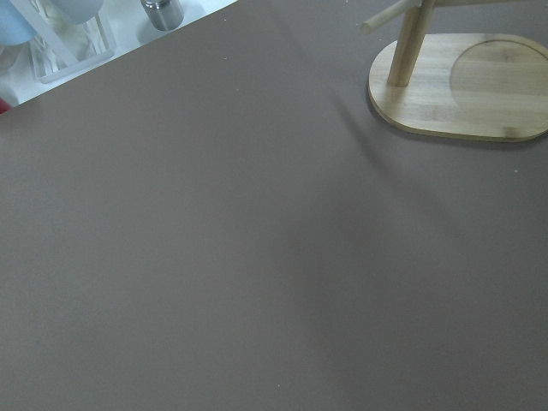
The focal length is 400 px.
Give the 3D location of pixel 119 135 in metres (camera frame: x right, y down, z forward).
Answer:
(-0.191, -0.089, 0.491)

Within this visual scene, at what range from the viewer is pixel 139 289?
42.7 centimetres

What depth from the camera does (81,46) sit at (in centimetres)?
66.6

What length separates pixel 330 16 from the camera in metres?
0.513

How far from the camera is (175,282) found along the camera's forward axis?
1.396 feet

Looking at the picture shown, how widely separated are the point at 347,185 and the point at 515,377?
24.1 cm

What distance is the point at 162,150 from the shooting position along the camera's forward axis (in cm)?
47.8

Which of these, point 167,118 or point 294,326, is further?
point 167,118

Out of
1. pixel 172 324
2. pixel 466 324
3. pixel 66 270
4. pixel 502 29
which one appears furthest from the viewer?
pixel 502 29

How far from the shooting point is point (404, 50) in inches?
15.92

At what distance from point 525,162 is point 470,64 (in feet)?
0.426

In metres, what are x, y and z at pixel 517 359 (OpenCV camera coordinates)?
(0.225, 0.140, 0.367)

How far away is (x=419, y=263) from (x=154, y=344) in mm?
283

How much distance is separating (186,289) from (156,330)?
50mm

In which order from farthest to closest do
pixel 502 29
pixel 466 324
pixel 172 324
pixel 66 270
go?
1. pixel 502 29
2. pixel 66 270
3. pixel 172 324
4. pixel 466 324

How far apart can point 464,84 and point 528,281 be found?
22.5cm

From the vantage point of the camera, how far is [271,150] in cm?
46.2

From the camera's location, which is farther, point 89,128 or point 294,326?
point 89,128

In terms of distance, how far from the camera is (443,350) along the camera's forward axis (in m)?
0.376

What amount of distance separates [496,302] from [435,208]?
0.353 ft

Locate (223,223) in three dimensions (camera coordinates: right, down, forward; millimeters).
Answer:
(-57, 18, 440)

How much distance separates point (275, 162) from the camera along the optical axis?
17.99 inches

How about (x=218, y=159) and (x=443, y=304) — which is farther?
(x=218, y=159)
